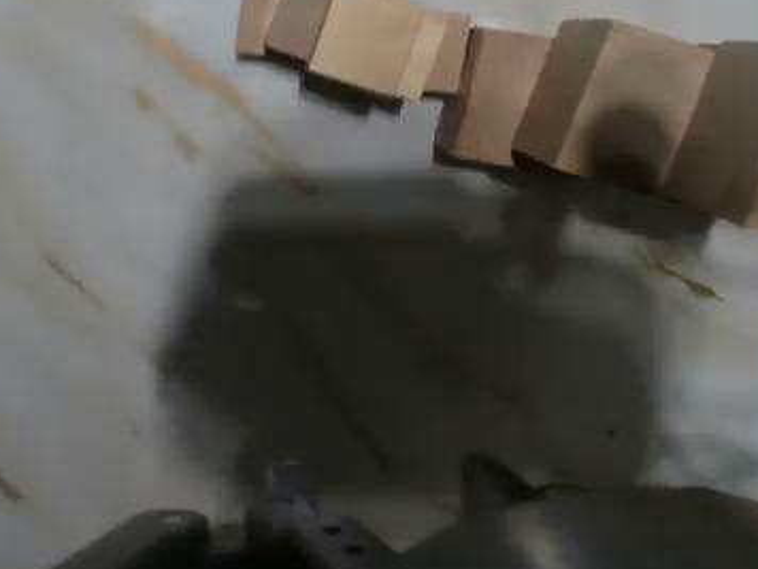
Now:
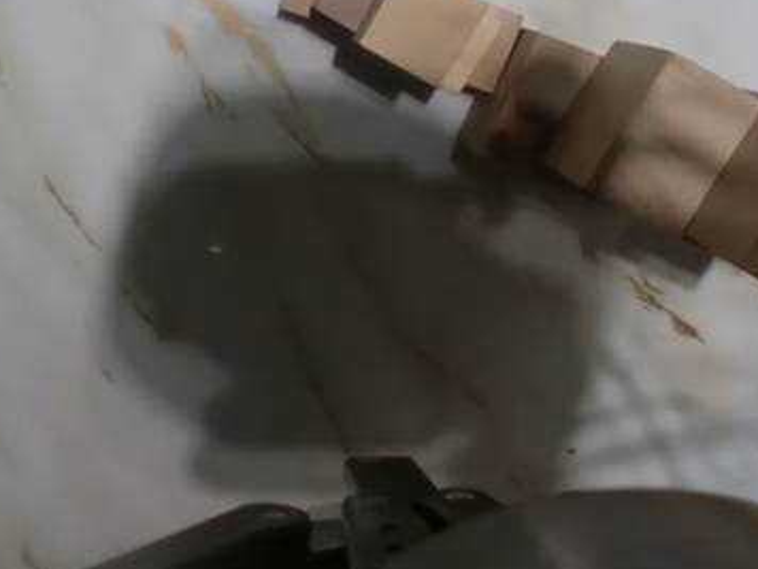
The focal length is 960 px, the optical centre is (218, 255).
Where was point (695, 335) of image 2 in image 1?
[713, 295]
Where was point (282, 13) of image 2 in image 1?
[240, 56]
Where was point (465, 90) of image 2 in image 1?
[426, 95]
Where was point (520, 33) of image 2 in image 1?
[471, 31]
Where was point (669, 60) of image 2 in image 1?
[611, 28]
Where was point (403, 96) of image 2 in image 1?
[373, 113]
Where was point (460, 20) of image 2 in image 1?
[400, 28]
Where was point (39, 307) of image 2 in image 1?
[60, 379]
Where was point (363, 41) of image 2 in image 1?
[312, 66]
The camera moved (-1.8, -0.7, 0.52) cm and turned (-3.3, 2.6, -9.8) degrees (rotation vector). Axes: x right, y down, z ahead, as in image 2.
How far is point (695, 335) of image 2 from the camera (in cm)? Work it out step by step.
In image 1: (713, 295)
Lens distortion: small
Without the rotation = (713, 295) rotated by (3.3, -2.6, 9.8) degrees = (649, 318)
Parallax in x = 649 - 695 = -46 px
Pixels from centre = 649 - 218 = 431 px
Depth = (focal length * move right - pixels from centre * move ahead) / parallax = (960 * (-1.8) - 431 * 0.52) / (-46) = (-1728 - 224.12) / (-46) = -1952.12 / (-46) = 42.4 cm
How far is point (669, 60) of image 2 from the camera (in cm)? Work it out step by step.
In image 1: (611, 28)
Lens distortion: small
Without the rotation = (611, 28) rotated by (3.3, -2.6, 9.8) degrees = (603, 40)
Parallax in x = 603 - 669 = -66 px
Pixels from centre = 603 - 218 = 385 px
Depth = (focal length * move right - pixels from centre * move ahead) / parallax = (960 * (-1.8) - 385 * 0.52) / (-66) = (-1728 - 200.2) / (-66) = -1928.2 / (-66) = 29.2 cm
